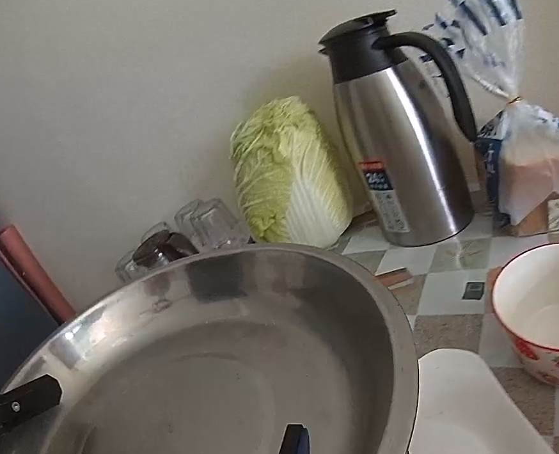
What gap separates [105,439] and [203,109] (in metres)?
0.586

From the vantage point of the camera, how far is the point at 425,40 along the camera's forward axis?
13.28 inches

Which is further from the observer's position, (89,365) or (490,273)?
(490,273)

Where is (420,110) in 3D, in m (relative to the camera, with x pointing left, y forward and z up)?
(-0.142, 0.390, 0.131)

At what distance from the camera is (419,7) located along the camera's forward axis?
0.423m

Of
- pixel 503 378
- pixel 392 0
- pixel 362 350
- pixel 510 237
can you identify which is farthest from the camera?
pixel 392 0

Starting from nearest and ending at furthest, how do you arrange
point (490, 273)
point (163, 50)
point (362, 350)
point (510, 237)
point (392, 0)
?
point (362, 350) → point (490, 273) → point (510, 237) → point (392, 0) → point (163, 50)

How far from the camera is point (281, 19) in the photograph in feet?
1.695

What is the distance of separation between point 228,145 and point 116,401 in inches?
21.68

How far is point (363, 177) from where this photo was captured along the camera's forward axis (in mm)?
448

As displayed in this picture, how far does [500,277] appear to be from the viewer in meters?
0.254

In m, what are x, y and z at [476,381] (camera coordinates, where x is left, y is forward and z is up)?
(-0.134, 0.227, -0.100)

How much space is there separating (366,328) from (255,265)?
84 millimetres

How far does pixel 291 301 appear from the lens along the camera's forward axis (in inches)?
7.57

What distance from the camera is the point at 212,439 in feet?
0.493

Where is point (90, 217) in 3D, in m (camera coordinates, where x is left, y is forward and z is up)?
(0.528, 1.019, 0.057)

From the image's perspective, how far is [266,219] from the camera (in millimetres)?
494

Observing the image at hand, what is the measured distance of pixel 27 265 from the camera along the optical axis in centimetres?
132.8

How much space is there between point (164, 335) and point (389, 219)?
0.313m

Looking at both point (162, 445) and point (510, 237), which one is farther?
point (510, 237)

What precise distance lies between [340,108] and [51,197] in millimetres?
982

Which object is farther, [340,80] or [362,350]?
[340,80]

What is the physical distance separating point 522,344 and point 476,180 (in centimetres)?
33.7
